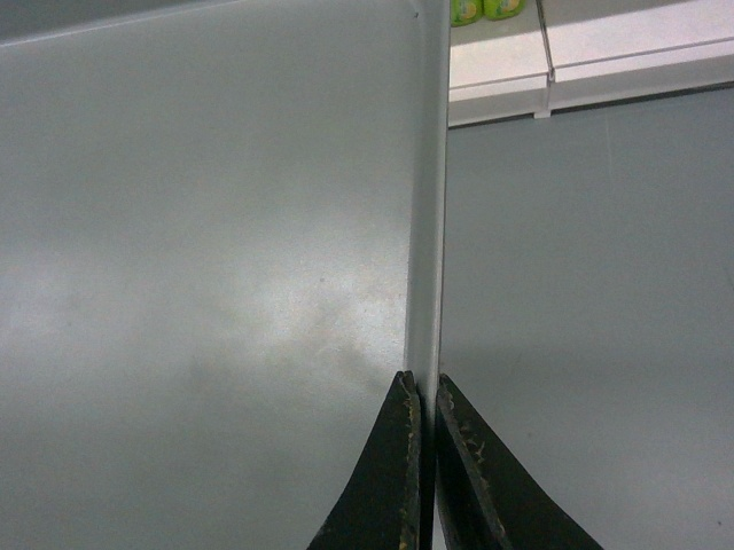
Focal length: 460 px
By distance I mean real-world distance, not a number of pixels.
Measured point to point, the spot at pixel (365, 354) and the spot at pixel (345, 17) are 10.6 cm apart.
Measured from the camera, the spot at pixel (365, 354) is 11.0 cm away.
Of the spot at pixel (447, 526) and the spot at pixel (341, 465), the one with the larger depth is the spot at pixel (341, 465).
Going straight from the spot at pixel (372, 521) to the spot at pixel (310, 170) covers 9.4 cm.
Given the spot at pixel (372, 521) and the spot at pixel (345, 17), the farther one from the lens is the spot at pixel (345, 17).
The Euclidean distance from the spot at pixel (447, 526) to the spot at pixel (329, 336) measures 5.0 cm.
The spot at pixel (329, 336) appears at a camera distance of 11.3 cm.
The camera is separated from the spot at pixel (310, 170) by 12.8 cm.
